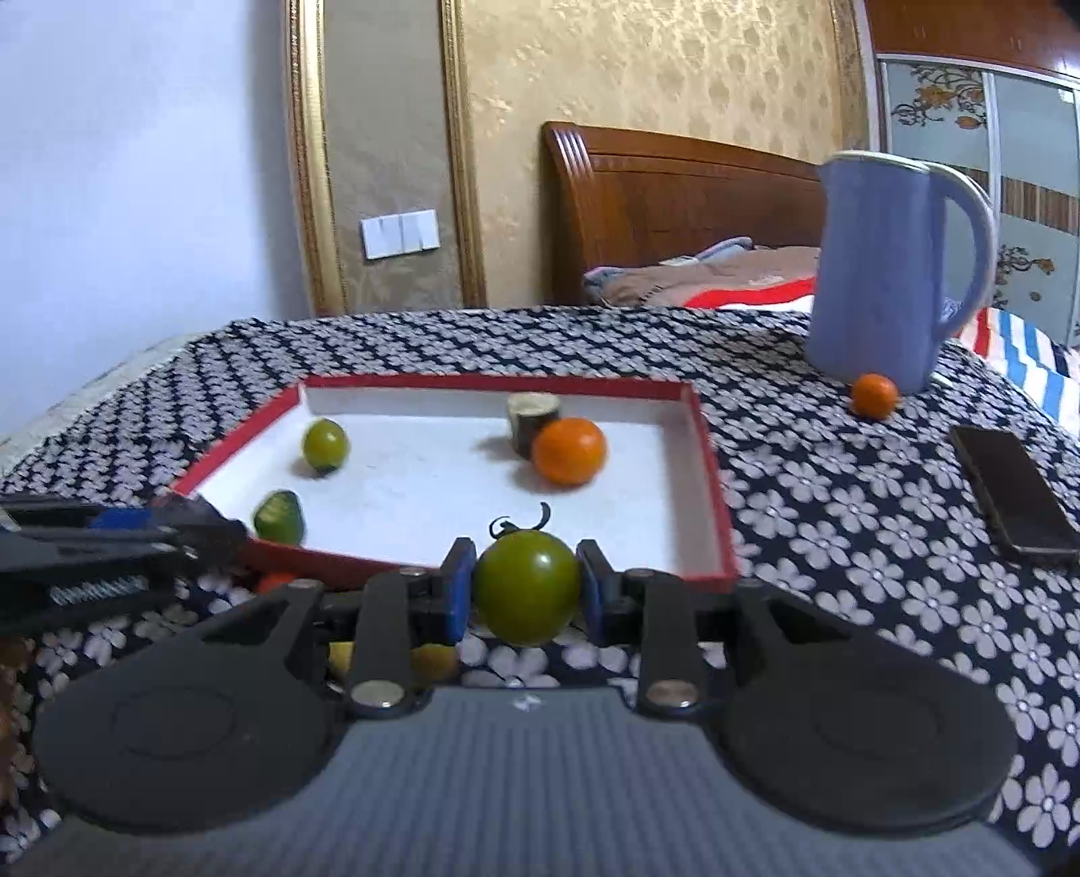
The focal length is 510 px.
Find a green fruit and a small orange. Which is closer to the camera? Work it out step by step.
Green fruit: pixel (526, 579), depth ≈ 12.2 cm
Small orange: pixel (572, 446), depth ≈ 29.1 cm
Comparison: 12.2 < 29.1
Closer: green fruit
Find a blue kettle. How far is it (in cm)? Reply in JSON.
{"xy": [883, 315], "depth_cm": 38.2}
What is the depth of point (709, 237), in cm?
144.9
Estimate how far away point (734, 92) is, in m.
1.46
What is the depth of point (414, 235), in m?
1.06
